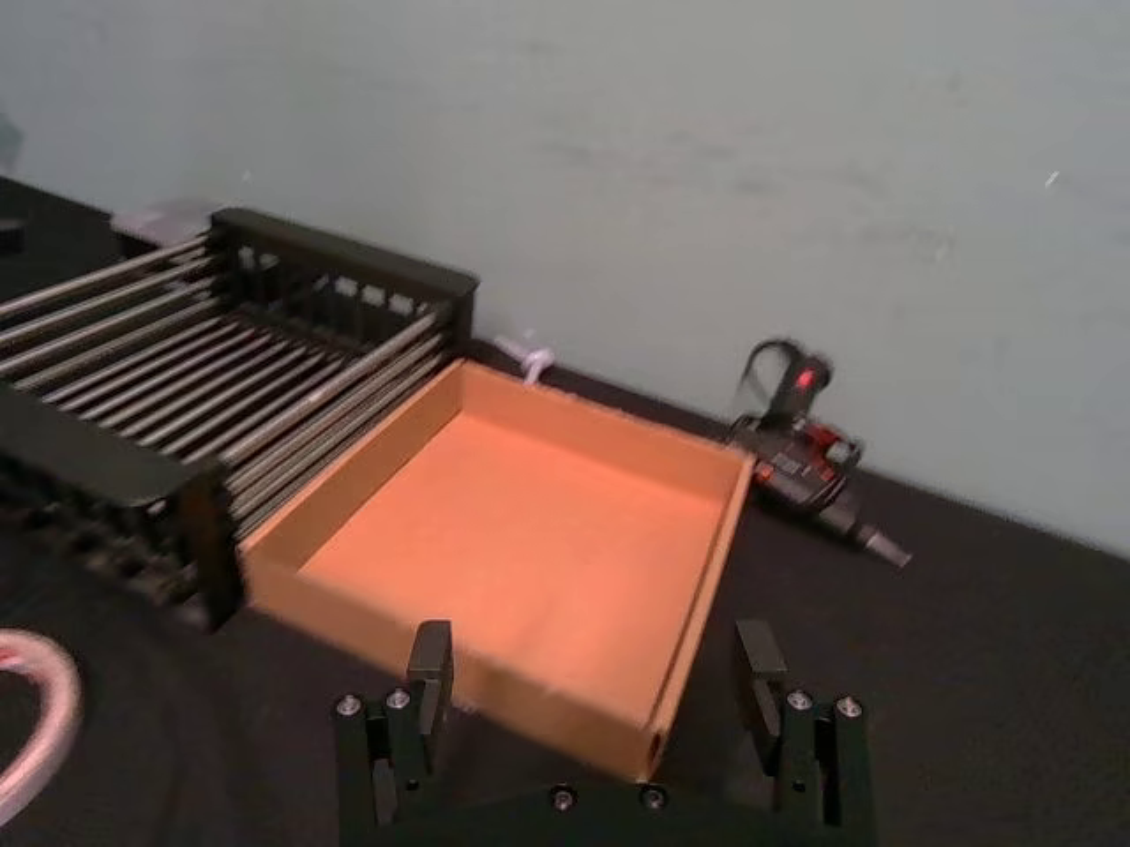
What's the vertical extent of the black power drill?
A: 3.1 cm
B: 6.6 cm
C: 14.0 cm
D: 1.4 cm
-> B
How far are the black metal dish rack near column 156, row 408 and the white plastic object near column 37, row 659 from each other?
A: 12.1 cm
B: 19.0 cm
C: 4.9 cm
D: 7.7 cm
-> B
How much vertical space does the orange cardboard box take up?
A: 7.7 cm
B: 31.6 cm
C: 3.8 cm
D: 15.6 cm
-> C
